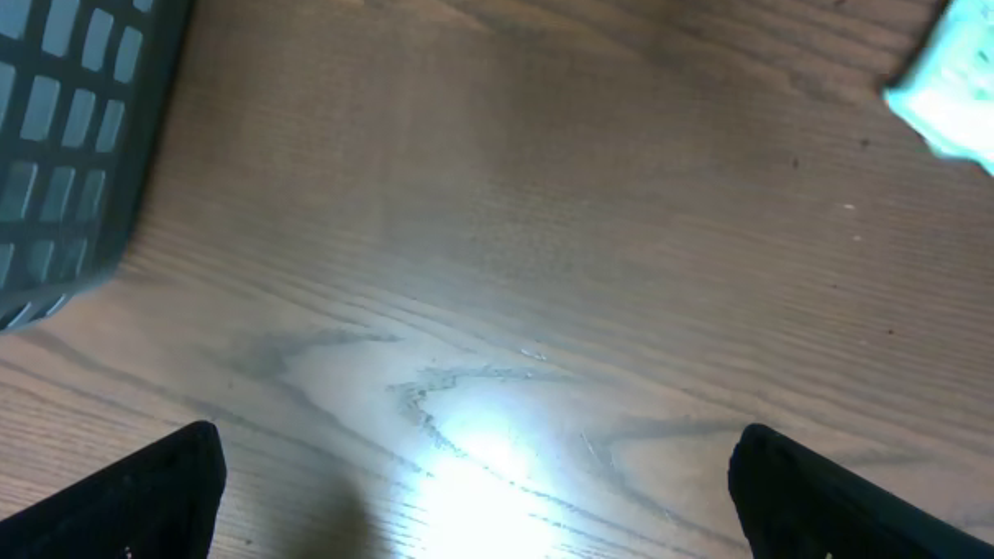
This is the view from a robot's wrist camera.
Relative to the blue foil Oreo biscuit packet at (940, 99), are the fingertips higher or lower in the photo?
Lower
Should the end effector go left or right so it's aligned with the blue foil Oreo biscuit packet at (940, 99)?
Right
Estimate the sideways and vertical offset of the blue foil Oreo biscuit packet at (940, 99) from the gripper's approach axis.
Right: 24.9 centimeters / up: 2.8 centimeters
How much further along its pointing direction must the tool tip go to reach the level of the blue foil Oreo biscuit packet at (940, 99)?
22.2 centimeters
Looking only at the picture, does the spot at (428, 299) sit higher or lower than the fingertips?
Higher
